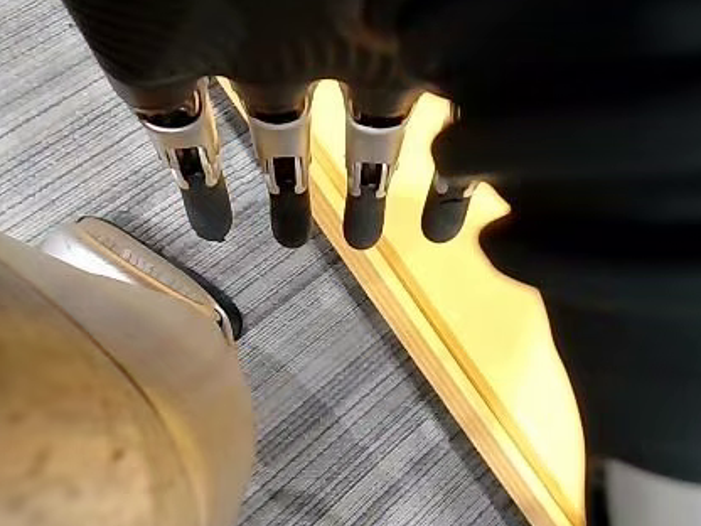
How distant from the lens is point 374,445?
1.831 ft

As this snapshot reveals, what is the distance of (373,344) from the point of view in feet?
1.887

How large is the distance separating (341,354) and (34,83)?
0.423 meters

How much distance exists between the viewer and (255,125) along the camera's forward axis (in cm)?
13.8

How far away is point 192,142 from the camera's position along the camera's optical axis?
0.450 feet

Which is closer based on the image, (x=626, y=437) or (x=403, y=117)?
(x=626, y=437)

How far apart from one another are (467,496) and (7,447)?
1.877 ft

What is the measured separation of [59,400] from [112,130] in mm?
488

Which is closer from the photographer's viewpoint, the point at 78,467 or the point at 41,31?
the point at 78,467

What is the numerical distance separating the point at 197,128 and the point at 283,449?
0.463 m

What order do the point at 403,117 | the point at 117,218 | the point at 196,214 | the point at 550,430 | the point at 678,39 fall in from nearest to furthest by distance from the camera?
the point at 678,39
the point at 403,117
the point at 196,214
the point at 550,430
the point at 117,218

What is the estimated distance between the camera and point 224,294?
21.23 inches

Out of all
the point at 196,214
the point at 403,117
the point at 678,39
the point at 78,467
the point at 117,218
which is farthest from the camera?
the point at 117,218

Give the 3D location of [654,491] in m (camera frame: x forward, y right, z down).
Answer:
(0.065, 0.039, 0.029)

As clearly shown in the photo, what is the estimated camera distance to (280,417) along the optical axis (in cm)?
53.4

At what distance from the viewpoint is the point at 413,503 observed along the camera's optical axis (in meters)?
0.561

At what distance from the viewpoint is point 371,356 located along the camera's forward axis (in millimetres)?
573

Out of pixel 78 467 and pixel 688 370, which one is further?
pixel 78 467

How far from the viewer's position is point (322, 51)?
84 millimetres

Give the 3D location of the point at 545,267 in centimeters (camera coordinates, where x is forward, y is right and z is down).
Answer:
(6.5, 2.4, 0.1)

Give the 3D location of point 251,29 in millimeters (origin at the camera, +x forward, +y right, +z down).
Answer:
(81, -15, -35)

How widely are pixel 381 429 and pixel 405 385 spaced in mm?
57

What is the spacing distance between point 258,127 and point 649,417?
0.110 meters
